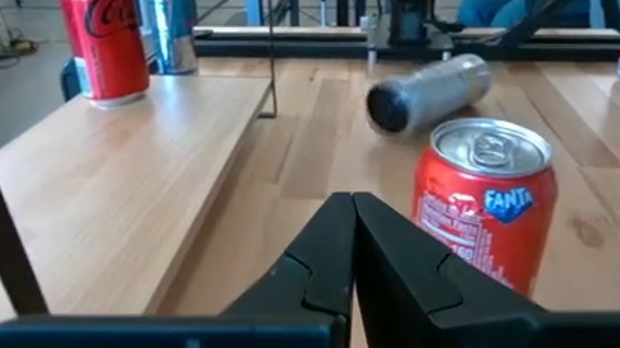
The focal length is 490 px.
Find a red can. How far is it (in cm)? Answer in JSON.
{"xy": [484, 189], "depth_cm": 20.7}
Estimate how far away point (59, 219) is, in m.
0.31
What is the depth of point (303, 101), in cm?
60.3
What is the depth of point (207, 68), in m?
0.73
